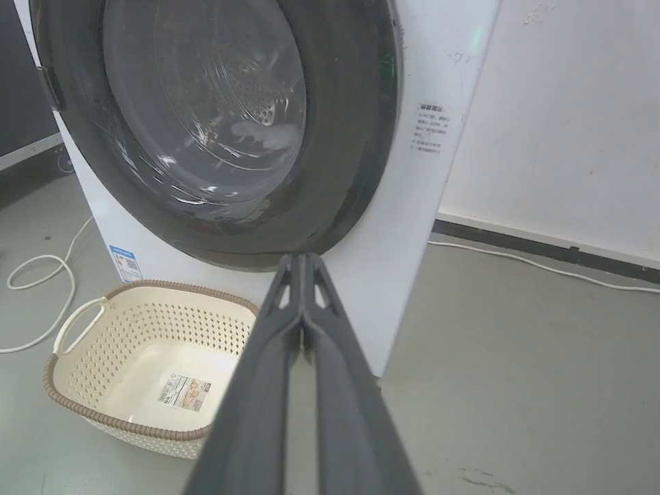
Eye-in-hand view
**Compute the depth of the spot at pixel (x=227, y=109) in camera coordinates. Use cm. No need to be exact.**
Approx. 44cm

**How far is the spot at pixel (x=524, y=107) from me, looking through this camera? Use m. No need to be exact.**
Approx. 0.77m

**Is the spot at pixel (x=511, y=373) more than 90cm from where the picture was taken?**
No

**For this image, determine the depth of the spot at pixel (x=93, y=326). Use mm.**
Approx. 513mm

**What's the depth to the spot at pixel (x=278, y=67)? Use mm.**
Approx. 378mm

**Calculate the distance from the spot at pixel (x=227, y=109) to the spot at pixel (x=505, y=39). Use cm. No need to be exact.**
Approx. 61cm

